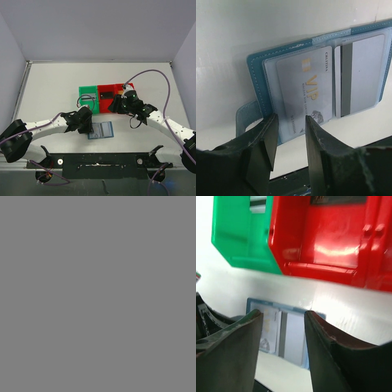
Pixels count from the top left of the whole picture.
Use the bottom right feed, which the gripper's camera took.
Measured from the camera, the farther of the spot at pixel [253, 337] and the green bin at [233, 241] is the green bin at [233, 241].
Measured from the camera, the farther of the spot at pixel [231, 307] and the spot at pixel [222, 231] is the spot at pixel [231, 307].
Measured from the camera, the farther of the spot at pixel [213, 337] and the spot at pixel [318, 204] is the spot at pixel [318, 204].
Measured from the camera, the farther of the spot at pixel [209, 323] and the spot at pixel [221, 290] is the spot at pixel [221, 290].
